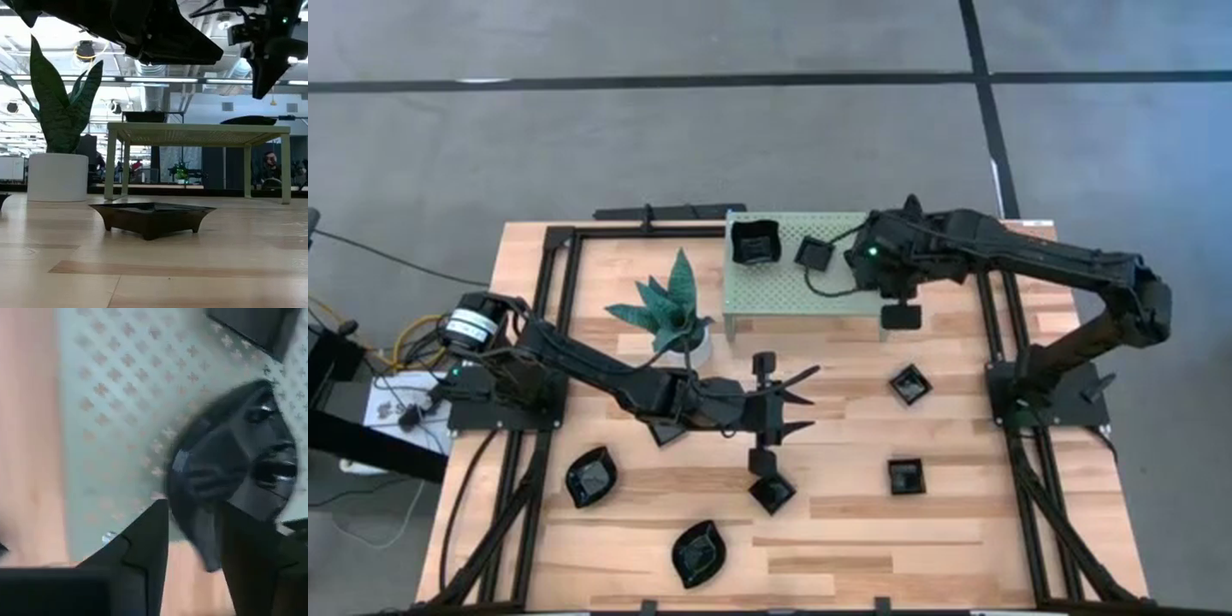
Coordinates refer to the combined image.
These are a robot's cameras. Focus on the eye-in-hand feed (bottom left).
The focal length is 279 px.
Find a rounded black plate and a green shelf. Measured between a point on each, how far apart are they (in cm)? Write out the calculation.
Rounded black plate: at (234, 471), depth ≈ 16.1 cm
Green shelf: at (147, 410), depth ≈ 16.1 cm
Difference in the image plane ≈ 6.1 cm
Depth difference = 16.1 - 16.1 = 0.0 cm
Total distance = √(difference in the image plane² + depth difference²) = √(6.1² + 0.0²) = 6.1 cm
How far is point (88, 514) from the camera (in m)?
0.157
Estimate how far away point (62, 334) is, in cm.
13.9
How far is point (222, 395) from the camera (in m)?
0.176
